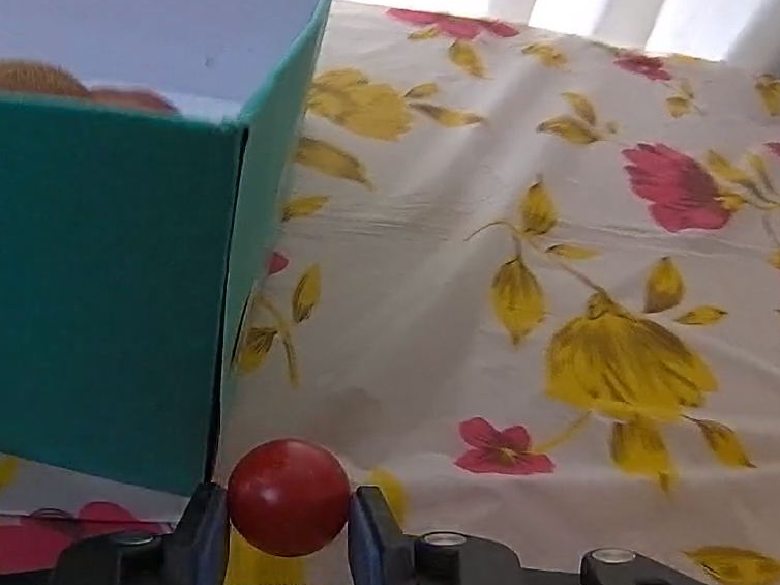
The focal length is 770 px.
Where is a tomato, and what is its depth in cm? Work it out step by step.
Location: (287, 490)
Endpoints: (289, 439), (289, 556)
Apparent span = 556 − 439 = 117 px
Real span ≈ 2.0 cm
Depth = focal length × real span / apparent span = 770 × 2.0 / 117 = 13.2 cm
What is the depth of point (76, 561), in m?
0.087
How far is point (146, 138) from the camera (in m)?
0.124
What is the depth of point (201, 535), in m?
0.102
